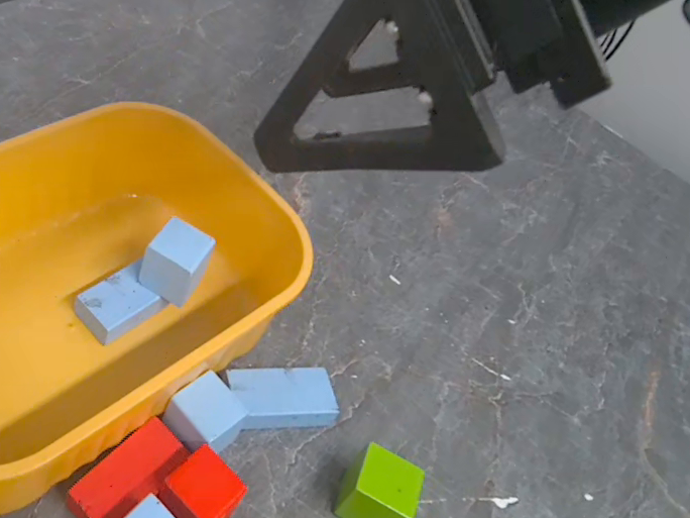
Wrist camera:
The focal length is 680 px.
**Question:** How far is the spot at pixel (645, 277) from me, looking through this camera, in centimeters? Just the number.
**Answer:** 59.7

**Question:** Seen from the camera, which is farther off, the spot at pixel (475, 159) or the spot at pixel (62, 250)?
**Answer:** spot at pixel (62, 250)

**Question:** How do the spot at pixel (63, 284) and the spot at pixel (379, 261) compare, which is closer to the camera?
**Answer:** spot at pixel (63, 284)

